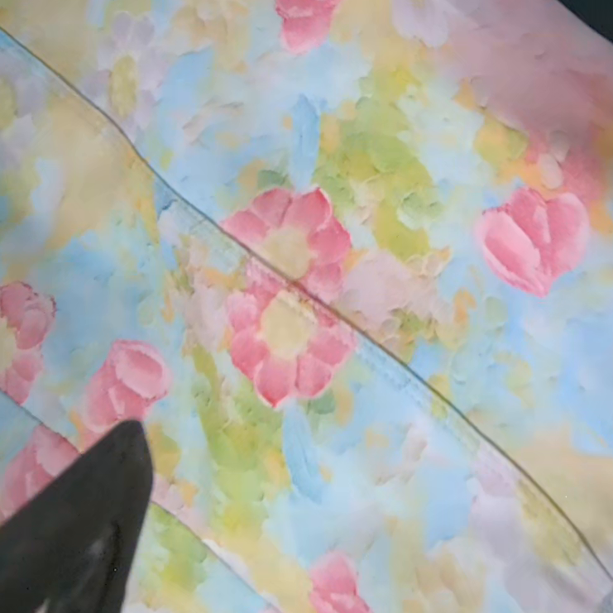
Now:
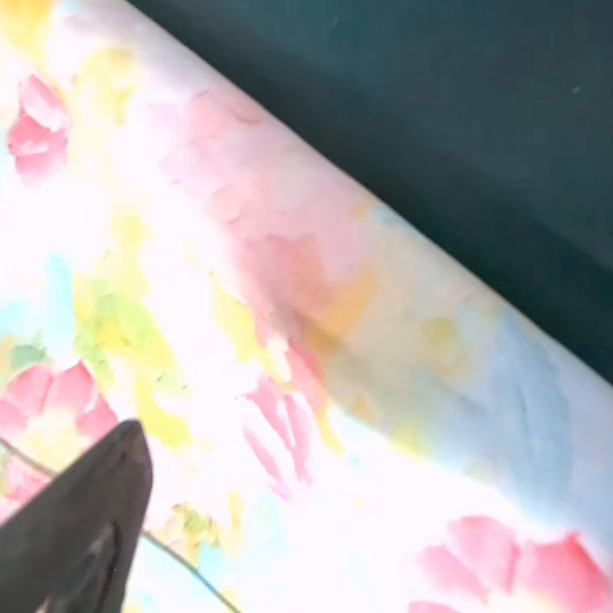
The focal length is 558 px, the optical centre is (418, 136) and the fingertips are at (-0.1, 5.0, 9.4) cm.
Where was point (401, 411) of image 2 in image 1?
out of view
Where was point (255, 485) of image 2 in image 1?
[490, 282]
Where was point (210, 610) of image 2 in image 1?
[416, 396]
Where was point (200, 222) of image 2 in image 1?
[498, 60]
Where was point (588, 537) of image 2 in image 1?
out of view
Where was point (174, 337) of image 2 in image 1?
[431, 162]
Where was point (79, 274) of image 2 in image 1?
[329, 117]
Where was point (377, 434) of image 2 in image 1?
out of view
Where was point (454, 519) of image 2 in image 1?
out of view
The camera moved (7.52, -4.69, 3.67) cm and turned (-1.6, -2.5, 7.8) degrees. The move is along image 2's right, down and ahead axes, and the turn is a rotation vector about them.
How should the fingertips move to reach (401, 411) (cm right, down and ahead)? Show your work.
Same point in image 1: out of view, so can't triangulate
Depth by eye ≈ 9.7 cm
Right of the camera ≈ -0.3 cm
Down from the camera ≈ 4.5 cm
From the fingertips = (right, down, depth) - fingertips = (-0.3, 4.5, 9.7) - (-0.1, 5.0, 9.4) = (-0.2, -0.5, 0.3) cm
If I closed now, would that point be between the fingertips? maybe
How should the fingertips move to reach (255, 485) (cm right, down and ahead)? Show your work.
Same point in image 1: (490, 282)
Lens distortion: small
With the camera's turn undone = (490, 282) rotated by (1.6, 2.5, -7.8) degrees = (532, 254)
Parallax in x = 532 - 255 = 277 px
Pixels from centre = 532 - 418 = 114 px
Depth = (focal length × move right - pixels from centre × move ahead) / parallax = (558 × 7.52 - 114 × 3.67) / 277 = (4196.16 - 418.38) / 277 = 3777.78 / 277 = 13.6 cm
Right of the camera ≈ -4.0 cm
Down from the camera ≈ 8.0 cm
From the fingertips = (right, down, depth) - fingertips = (-4.0, 8.0, 13.6) - (-0.1, 5.0, 9.4) = (-3.9, 3.0, 4.2) cm
If I closed now, would that point be between the fingertips? no
